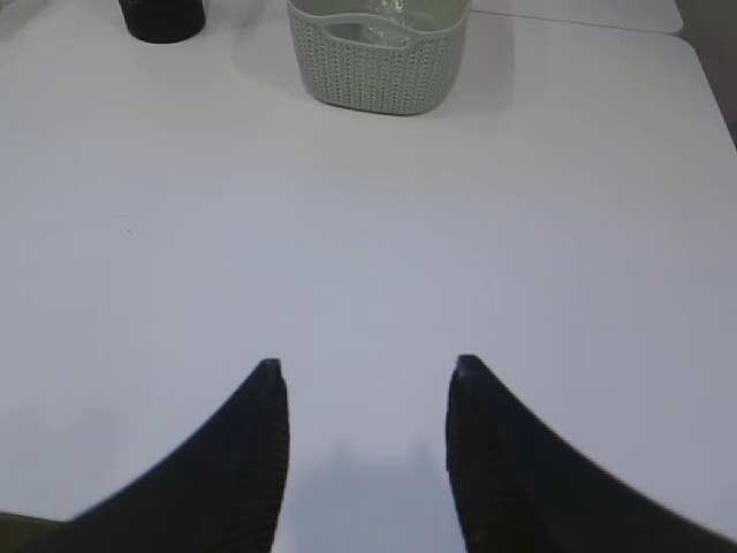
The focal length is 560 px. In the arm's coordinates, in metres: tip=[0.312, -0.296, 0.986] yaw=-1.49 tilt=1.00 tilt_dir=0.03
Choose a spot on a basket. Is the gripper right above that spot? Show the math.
Basket: pixel (362, 58)
Spot straight below the gripper: (330, 524)
Offset right in the image ≈ 0.019 m
Offset up in the image ≈ 0.344 m
Image right, in the arm's axes = (cos(yaw), sin(yaw)) = (cos(-1.49), sin(-1.49)) = (0.081, -0.997)
Image up, in the arm's axes = (-sin(yaw), cos(yaw)) = (0.997, 0.081)
Move = offset right × image right + offset up × image up = 0.019 × (0.081, -0.997) + 0.344 × (0.997, 0.081) = (0.345, 0.009) m
New position = tip + move = (0.312, -0.296) + (0.345, 0.009) = (0.657, -0.287) m
Distance to move = √(0.345² + 0.009²) = 0.345 m
Lined up (within 0.02 m)? 0.345 ≥ 0.02, so no
